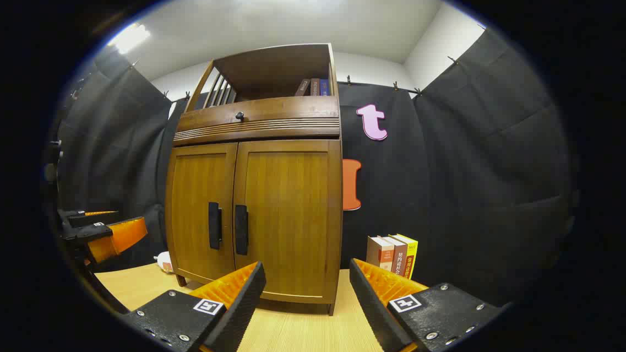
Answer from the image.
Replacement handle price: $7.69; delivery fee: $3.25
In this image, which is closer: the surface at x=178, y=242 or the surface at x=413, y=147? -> the surface at x=178, y=242
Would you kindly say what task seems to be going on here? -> The gripper may be about to open the cabinet, though it isn't holding anything yet.
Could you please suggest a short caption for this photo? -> Gripper facing a wooden cabinet
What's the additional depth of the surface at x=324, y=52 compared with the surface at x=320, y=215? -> 0.204 meters
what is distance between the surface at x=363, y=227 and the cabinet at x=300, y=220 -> 0.613 meters
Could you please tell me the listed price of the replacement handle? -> $7.69
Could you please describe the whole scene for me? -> A wooden cabinet with two closed doors and dark handles stands on a light wooden surface, with a few books on its open top shelf and more books standing to its right. Black curtains hang behind it, with a pink letter t and an orange-red letter-like shape on them. Orange and black gripper fingers reach in from the bottom of the view.
